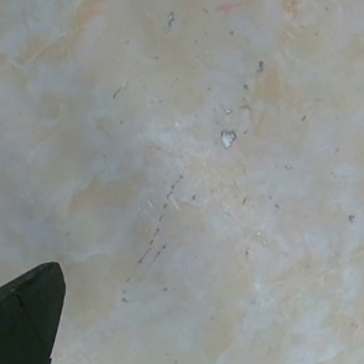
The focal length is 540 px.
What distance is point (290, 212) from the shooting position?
29.0 cm

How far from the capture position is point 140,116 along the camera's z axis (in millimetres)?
262

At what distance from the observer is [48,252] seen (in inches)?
9.68

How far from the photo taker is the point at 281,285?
0.943 ft

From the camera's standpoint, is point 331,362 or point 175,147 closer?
point 175,147

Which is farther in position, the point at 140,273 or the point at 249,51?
the point at 249,51

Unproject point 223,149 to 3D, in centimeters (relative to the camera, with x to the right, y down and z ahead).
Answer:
(2.2, -1.6, 27.7)

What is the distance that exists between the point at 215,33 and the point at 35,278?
183mm

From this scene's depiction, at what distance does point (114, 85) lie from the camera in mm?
259

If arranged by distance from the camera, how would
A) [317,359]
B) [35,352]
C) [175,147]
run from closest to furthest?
[35,352], [175,147], [317,359]

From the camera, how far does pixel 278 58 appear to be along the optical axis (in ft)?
0.951

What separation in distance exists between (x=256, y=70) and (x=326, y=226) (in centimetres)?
9.5

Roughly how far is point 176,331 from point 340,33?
0.620ft

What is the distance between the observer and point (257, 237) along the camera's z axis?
0.283 m

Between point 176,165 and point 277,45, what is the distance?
0.285 ft

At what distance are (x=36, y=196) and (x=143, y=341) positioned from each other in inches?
3.41

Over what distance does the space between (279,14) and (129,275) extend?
0.525ft

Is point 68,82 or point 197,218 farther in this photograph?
point 197,218

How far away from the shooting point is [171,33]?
0.269 meters

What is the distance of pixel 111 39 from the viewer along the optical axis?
0.849ft

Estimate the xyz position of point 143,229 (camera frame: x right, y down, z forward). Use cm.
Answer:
(-1.9, 2.3, 26.1)

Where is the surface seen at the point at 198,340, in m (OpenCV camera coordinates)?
(0.009, 0.081, 0.270)

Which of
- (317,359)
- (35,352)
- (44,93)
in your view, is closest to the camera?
(35,352)
